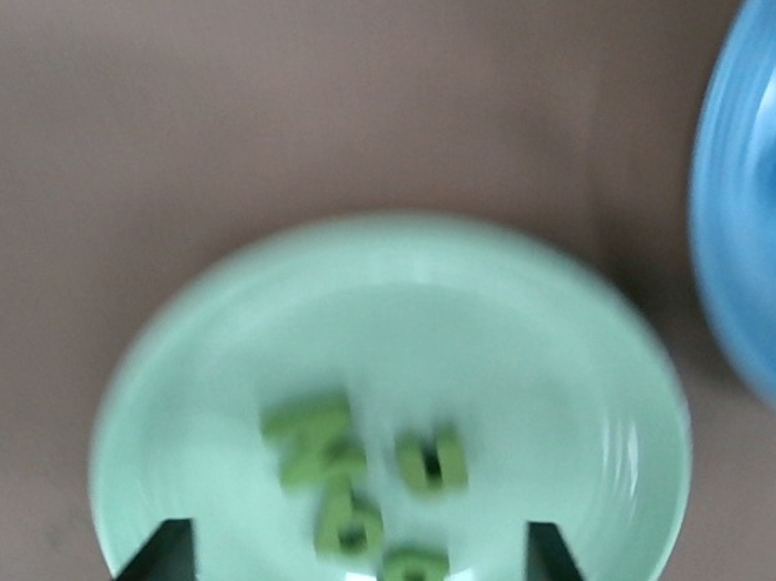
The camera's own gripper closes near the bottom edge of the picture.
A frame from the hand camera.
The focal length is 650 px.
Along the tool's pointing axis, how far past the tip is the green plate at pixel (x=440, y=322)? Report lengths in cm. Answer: 5.4
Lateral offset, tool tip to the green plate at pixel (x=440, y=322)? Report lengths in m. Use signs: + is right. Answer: 0.024
